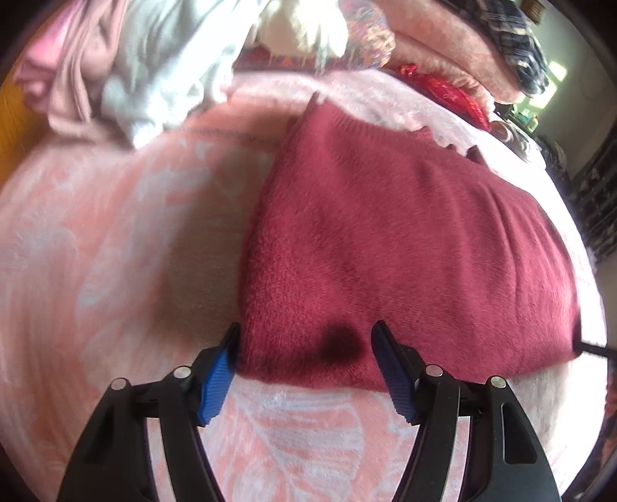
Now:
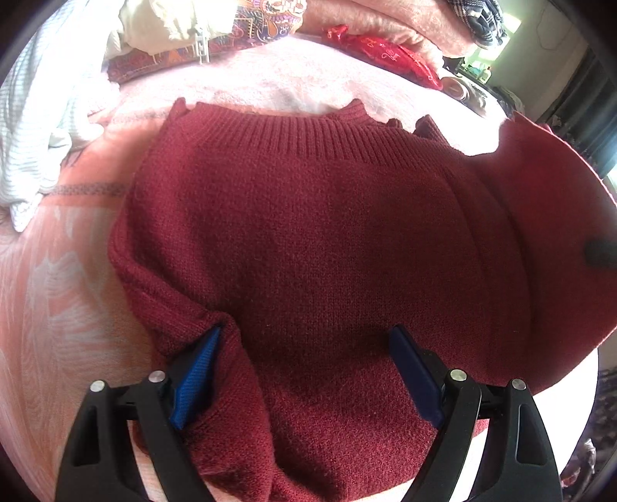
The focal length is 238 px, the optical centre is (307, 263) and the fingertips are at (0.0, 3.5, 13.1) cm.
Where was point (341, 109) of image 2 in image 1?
[415, 131]
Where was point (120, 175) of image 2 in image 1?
[252, 130]
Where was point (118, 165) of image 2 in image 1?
[249, 124]
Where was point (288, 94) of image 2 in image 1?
[377, 113]
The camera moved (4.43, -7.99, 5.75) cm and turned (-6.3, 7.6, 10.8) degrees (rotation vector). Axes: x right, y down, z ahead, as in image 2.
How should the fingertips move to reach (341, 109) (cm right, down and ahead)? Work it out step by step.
Match in image 1: (415, 131)
Lens distortion: too large to triangulate
Depth by eye: about 20.9 cm
Right of the camera: about 3.5 cm
Down from the camera: about -16.0 cm
From the fingertips = (right, down, depth) - fingertips = (3.5, -16.0, 20.9) - (0.0, 3.5, 13.1) = (3.5, -19.5, 7.8) cm
If I closed now, would that point be between the fingertips? no
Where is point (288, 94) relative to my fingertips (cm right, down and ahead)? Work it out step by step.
Match in image 1: (377, 113)
Lens distortion: too large to triangulate
Depth by eye: about 22.7 cm
Right of the camera: about -2.3 cm
Down from the camera: about -19.8 cm
From the fingertips = (right, down, depth) - fingertips = (-2.3, -19.8, 22.7) - (0.0, 3.5, 13.1) = (-2.3, -23.3, 9.6) cm
If I closed now, would that point be between the fingertips? no
